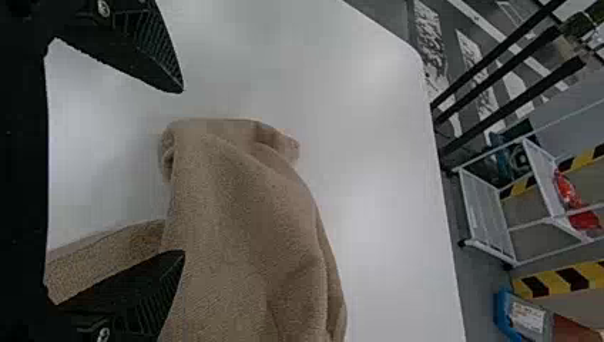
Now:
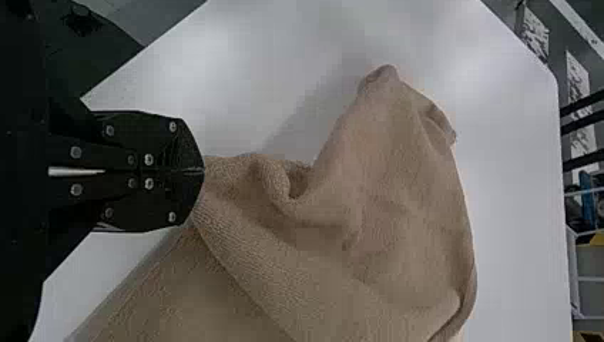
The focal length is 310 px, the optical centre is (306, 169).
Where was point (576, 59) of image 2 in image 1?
[465, 35]
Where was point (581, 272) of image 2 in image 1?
[509, 224]
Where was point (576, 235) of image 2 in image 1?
[498, 191]
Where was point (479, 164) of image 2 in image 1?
[337, 155]
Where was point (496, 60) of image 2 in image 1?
[351, 46]
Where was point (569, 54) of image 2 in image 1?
[459, 33]
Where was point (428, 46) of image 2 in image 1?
[264, 43]
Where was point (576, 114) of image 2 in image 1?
[474, 80]
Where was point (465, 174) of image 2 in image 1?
[319, 170]
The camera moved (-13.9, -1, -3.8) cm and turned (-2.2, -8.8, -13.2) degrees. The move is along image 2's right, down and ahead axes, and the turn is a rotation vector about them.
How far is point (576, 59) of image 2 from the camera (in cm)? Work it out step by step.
Match in image 1: (465, 35)
Lens distortion: small
Without the rotation = (465, 35) rotated by (2.2, 8.8, 13.2) degrees = (567, 56)
Disparity in x = 567 - 576 = -9 px, too small to triangulate
Depth by eye ≈ 352.8 cm
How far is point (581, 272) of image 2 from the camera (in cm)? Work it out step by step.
Match in image 1: (509, 224)
Lens distortion: small
Without the rotation = (509, 224) rotated by (2.2, 8.8, 13.2) degrees = (563, 273)
Disparity in x = 563 - 581 = -18 px
Pixels from centre = 563 - 306 = 257 px
Depth = (focal length × move right - pixels from centre × move ahead) / disparity = (310 × (-13.9) - 257 × (-3.8)) / (-18) = (-4309 - (-976.6)) / (-18) = -3332.4 / (-18) = 185.1 cm
